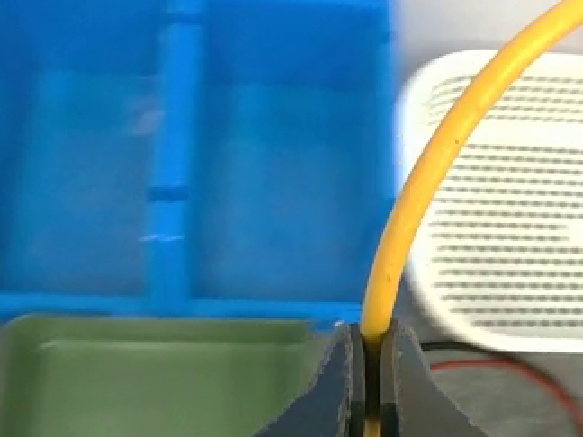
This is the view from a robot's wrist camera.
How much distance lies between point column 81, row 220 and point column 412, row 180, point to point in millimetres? about 473 mm
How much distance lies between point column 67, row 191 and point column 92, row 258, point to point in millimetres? about 59 mm
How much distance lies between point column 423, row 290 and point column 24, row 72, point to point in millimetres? about 362 mm
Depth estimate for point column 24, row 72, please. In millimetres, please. about 599 mm
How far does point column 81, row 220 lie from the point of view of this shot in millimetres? about 568 mm
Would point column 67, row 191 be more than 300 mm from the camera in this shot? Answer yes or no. yes
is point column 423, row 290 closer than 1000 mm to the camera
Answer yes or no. yes
